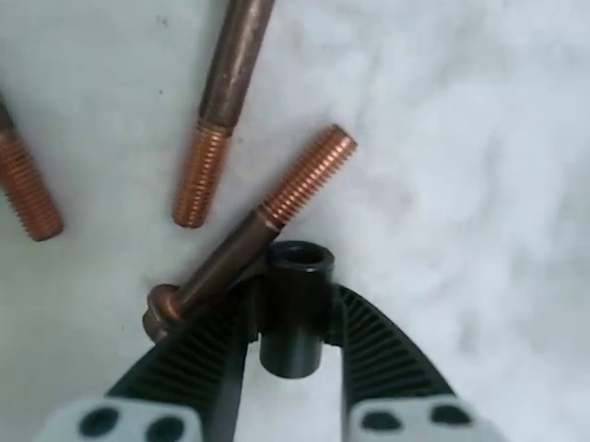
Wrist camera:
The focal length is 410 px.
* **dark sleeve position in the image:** (296, 322)
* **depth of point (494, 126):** 11.4 cm.
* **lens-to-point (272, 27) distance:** 10.9 cm.
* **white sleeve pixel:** White sleeve not found.
